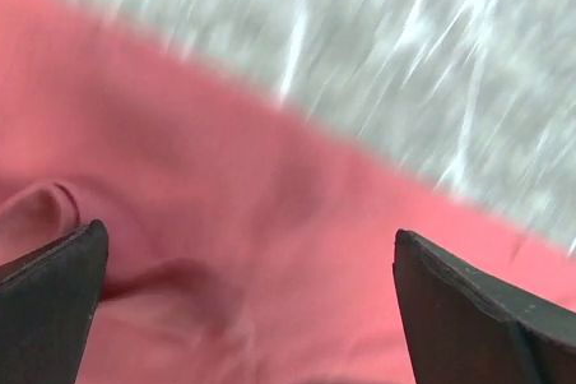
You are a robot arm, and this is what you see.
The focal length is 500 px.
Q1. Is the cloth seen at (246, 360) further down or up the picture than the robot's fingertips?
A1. Down

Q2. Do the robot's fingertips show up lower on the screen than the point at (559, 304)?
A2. No

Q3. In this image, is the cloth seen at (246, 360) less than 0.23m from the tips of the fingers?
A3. Yes

